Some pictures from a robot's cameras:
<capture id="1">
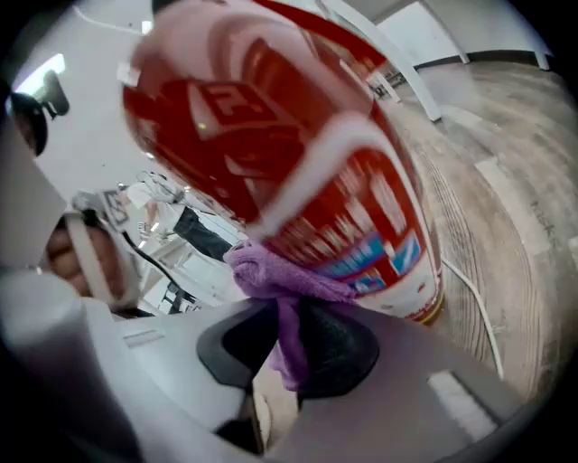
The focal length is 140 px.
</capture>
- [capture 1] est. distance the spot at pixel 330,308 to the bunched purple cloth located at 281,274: 39 mm
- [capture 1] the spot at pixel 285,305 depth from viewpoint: 93 mm
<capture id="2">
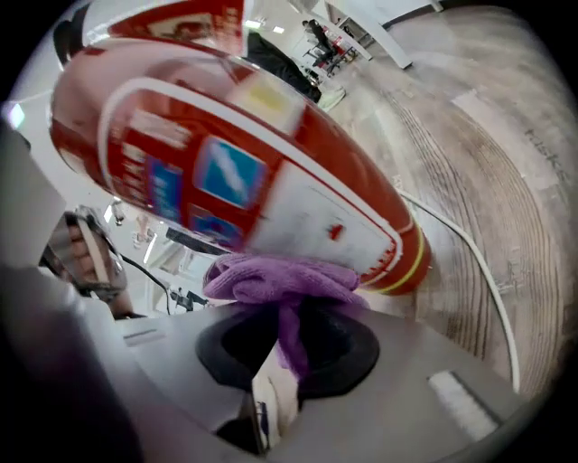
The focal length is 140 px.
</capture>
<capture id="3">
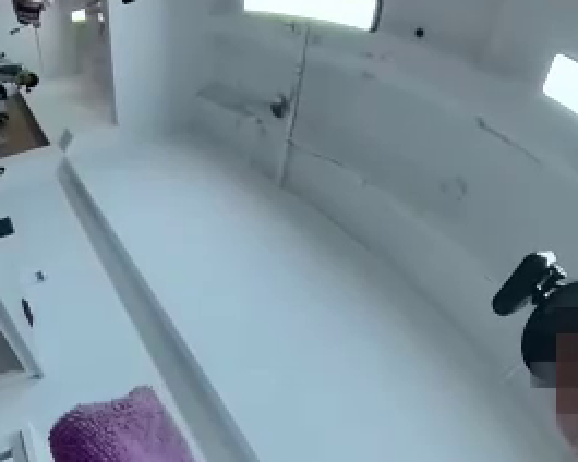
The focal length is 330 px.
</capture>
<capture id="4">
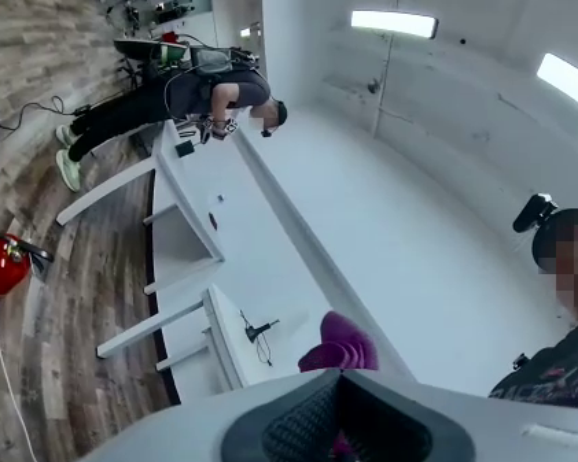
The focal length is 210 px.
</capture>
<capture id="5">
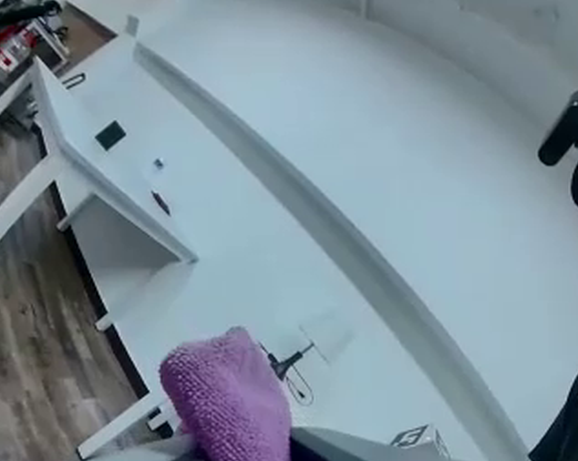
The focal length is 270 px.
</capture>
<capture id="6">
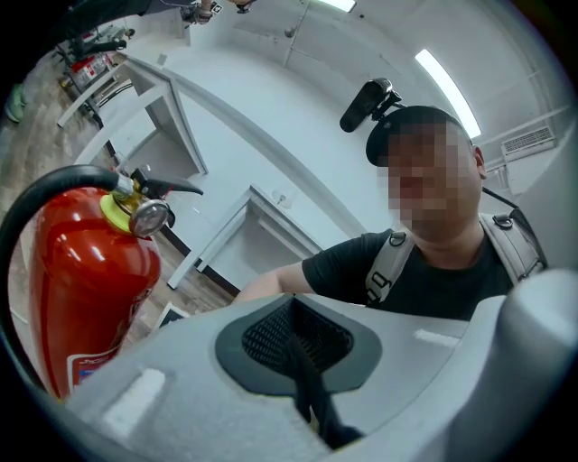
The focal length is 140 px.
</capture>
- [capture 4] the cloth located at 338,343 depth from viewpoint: 170 mm
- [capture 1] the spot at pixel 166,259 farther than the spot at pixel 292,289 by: 863 mm
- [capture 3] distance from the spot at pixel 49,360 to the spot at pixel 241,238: 1462 mm
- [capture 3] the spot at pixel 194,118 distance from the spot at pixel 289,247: 2433 mm
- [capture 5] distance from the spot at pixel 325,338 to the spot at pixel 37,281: 1463 mm
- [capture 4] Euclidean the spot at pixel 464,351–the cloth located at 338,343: 1400 mm
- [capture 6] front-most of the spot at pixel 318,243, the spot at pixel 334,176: the spot at pixel 318,243
